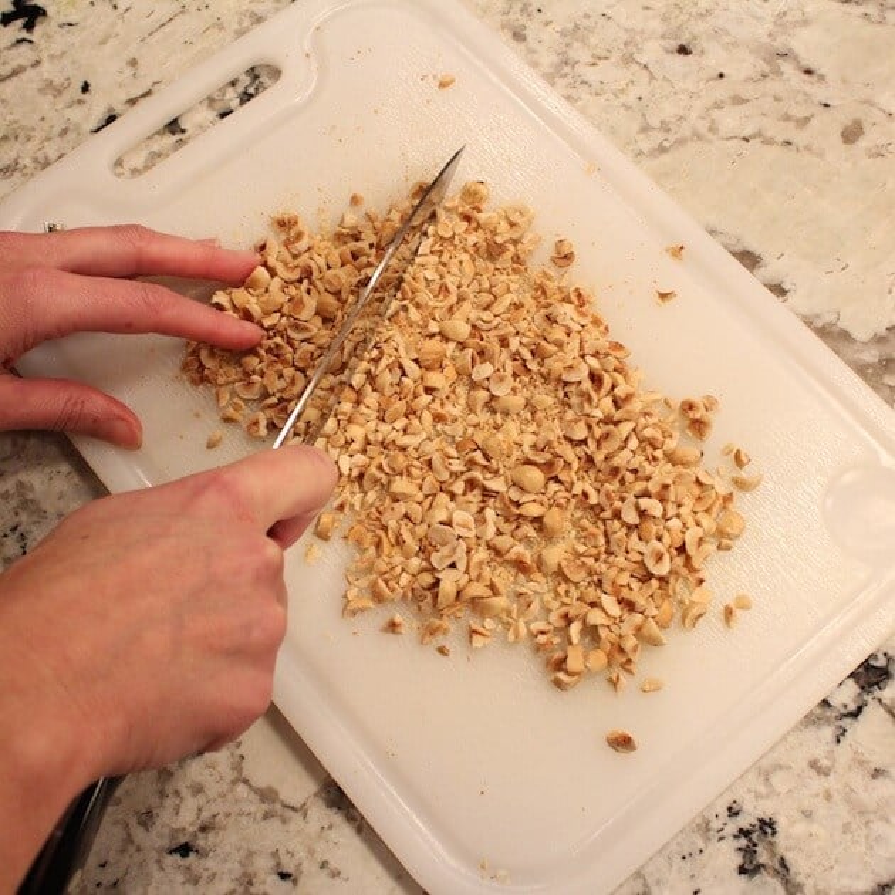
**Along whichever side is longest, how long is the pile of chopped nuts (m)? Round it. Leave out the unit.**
0.26

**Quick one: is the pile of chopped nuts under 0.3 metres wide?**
Yes.

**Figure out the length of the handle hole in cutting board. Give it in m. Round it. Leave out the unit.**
0.09

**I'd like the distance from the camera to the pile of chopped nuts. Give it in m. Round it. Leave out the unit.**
0.60

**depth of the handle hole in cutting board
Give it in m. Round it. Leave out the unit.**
0.67

